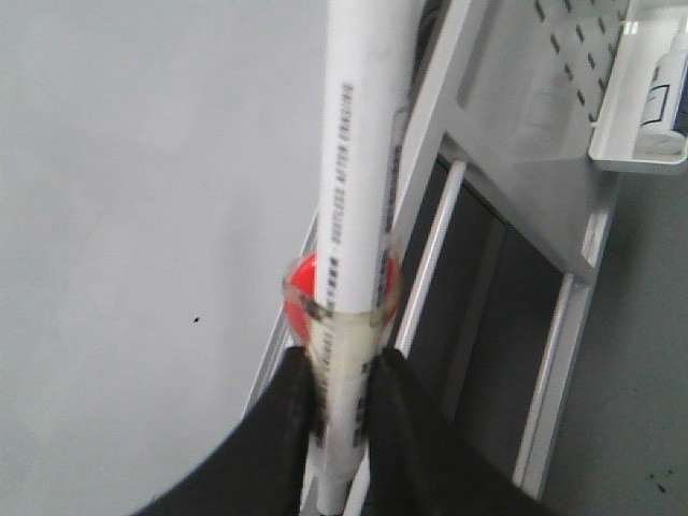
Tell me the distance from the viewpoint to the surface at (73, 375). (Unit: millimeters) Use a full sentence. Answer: From where the picture was taken, the surface at (73, 375) is about 173 mm away.
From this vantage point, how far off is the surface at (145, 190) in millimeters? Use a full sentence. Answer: The depth of the surface at (145, 190) is 183 mm.
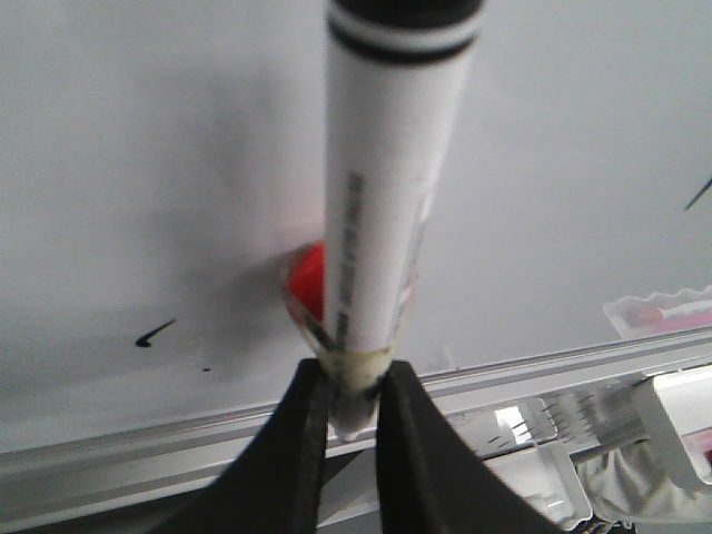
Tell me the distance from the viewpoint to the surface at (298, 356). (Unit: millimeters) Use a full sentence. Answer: From where the picture was taken, the surface at (298, 356) is about 171 mm away.
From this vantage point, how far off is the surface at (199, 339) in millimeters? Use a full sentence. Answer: The depth of the surface at (199, 339) is 142 mm.
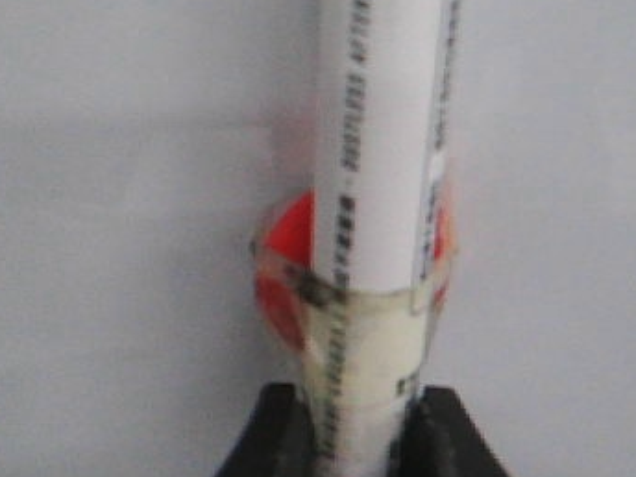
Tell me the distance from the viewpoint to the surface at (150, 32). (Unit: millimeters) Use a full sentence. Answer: From where the picture was taken, the surface at (150, 32) is about 120 mm away.
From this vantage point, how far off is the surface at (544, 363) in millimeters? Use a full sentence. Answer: The depth of the surface at (544, 363) is 152 mm.
